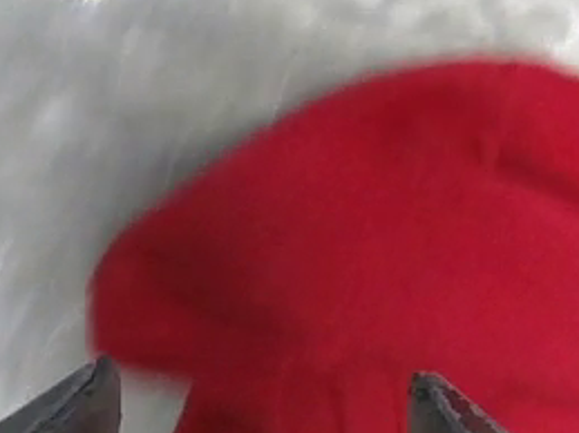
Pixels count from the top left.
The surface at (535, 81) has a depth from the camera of 26 centimetres.
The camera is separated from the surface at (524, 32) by 26 centimetres.
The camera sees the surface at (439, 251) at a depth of 26 centimetres.
